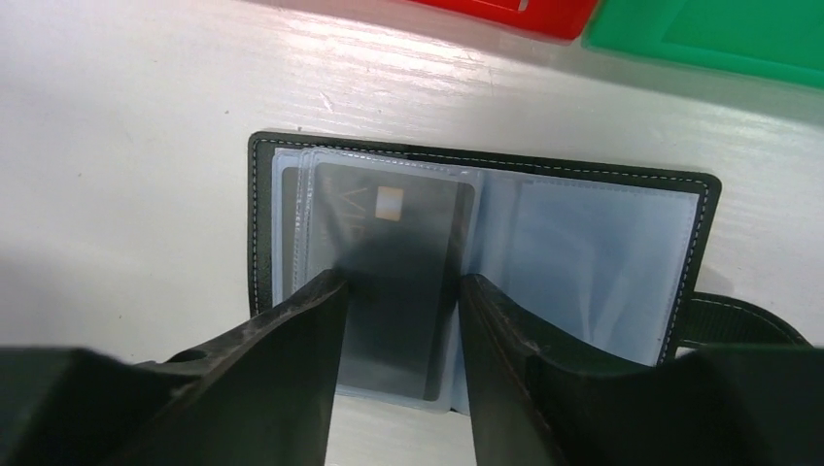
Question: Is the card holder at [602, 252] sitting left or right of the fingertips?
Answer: right

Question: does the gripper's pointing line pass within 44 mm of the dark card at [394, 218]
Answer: yes

